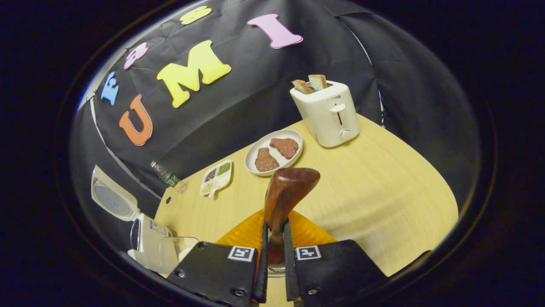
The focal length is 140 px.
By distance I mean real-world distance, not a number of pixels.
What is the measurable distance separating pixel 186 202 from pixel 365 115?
3.421 ft

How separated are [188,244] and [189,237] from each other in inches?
1.29

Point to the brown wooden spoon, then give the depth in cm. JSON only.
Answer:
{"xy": [285, 195], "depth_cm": 7.9}

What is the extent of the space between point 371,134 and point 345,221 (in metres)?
0.255

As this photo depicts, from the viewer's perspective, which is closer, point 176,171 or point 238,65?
point 238,65

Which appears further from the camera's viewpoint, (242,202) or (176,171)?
(176,171)

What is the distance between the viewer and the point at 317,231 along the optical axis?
90 millimetres

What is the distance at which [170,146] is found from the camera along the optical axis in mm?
596

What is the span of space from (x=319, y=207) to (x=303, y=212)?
3.2cm

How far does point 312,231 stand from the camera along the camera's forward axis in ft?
0.299

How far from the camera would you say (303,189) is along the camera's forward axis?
0.076 meters

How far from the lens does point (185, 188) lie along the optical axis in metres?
0.534

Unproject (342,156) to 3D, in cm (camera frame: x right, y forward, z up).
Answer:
(16.1, 29.0, 0.1)

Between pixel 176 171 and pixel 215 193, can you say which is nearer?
pixel 215 193

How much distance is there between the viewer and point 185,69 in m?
0.416

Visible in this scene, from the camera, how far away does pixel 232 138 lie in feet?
2.076

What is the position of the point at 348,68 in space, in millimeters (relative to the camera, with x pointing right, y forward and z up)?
(394, 479, 525)

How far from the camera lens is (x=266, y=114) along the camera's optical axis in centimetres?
59.4
